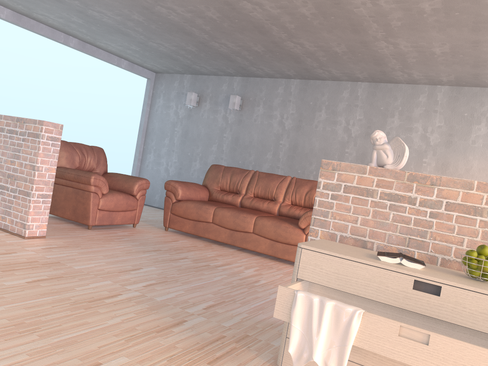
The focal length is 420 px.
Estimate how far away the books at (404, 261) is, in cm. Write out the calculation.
Edge pixels: (377, 254), (425, 264)
Physical span ≈ 22.8 cm
Apparent span = sqrt((425 - 377)^2 + (264 - 254)^2) = 49 px
Depth = focal length * physical span / apparent span = 420 * 22.8 / 49 = 195.4 cm
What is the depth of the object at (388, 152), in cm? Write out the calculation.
Edge pixels: (371, 153), (409, 153)
Physical span ≈ 21.1 cm
Apparent span = 409 - 371 = 38 px
Depth = focal length * physical span / apparent span = 420 * 21.1 / 38 = 233.2 cm
